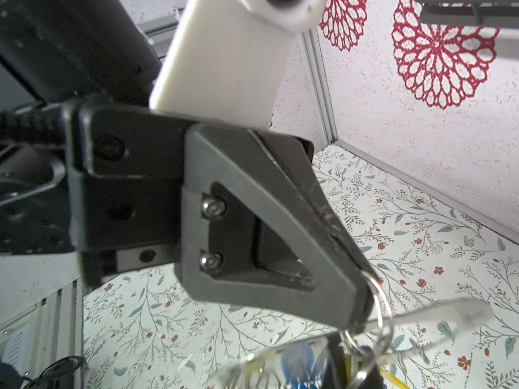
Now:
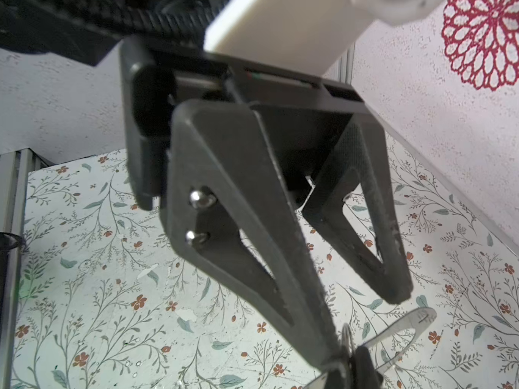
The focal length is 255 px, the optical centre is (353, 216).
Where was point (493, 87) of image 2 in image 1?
[457, 103]
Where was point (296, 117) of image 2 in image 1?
moved
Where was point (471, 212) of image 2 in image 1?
[475, 221]
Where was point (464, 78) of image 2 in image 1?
[430, 103]
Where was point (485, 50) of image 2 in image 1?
[439, 75]
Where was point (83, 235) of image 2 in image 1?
[129, 342]
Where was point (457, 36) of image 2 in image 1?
[411, 71]
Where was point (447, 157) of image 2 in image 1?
[438, 174]
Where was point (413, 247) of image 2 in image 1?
[424, 273]
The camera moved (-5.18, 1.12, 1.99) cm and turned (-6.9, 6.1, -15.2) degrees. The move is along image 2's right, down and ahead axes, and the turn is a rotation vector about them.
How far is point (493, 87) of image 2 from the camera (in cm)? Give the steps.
In image 1: (457, 103)
Lens distortion: small, but non-square pixels can throw off triangulation
Estimated depth ≈ 45.2 cm
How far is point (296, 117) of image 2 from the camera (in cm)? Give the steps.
In image 1: it moved, so can't triangulate
Estimated depth ≈ 9.9 cm
